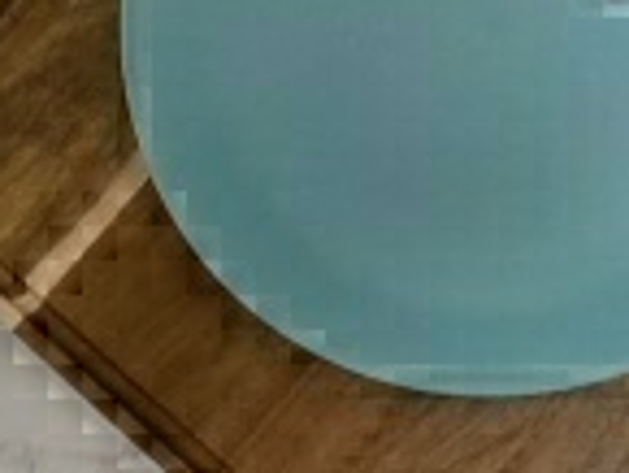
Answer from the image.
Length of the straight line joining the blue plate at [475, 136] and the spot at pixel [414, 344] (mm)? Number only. 75
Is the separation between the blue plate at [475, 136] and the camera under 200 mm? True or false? false
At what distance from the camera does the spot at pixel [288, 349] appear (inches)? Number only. 18.5
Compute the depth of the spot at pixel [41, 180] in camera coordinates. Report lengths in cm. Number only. 49.6
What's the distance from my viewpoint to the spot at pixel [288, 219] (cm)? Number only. 46.0
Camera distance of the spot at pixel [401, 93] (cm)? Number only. 46.5
